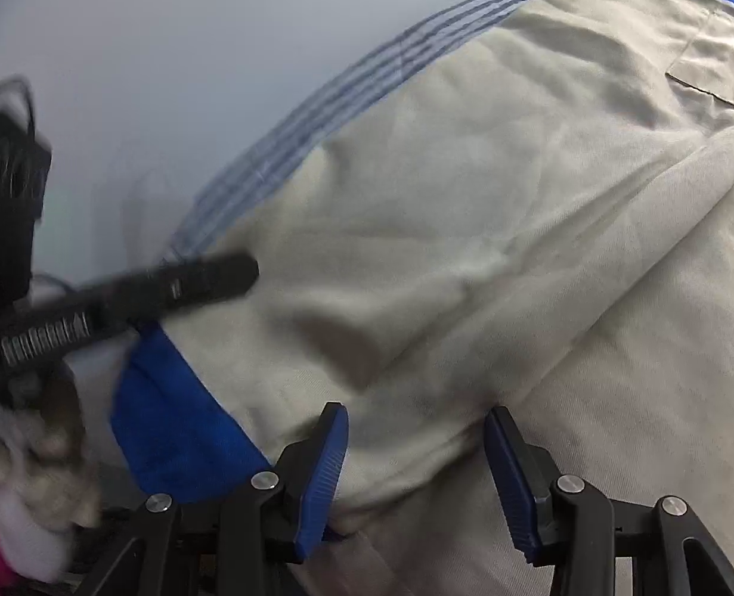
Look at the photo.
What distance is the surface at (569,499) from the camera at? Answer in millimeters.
62

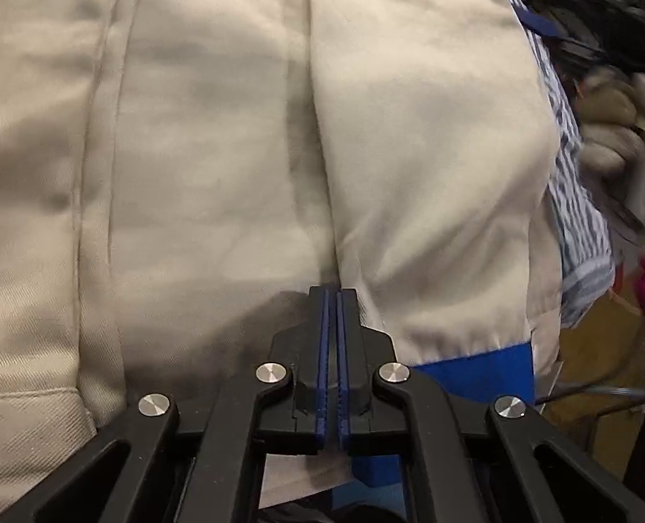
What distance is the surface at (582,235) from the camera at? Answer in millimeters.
316

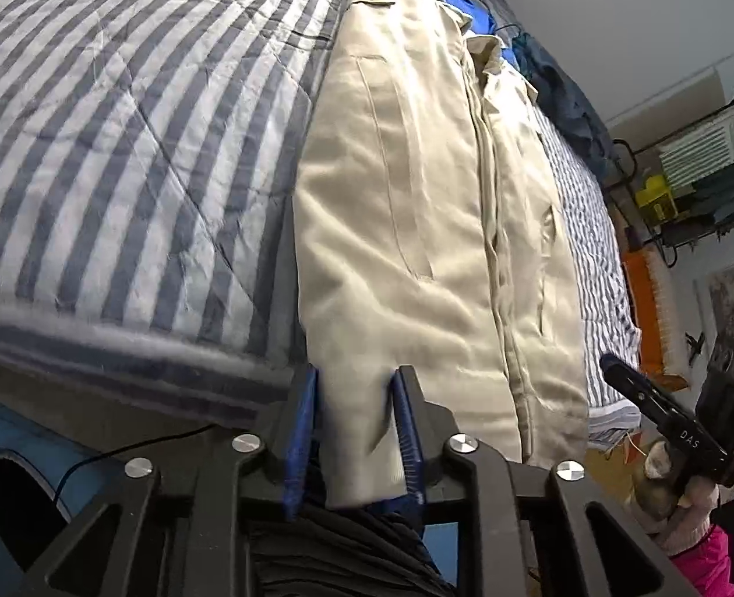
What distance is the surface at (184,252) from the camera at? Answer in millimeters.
137

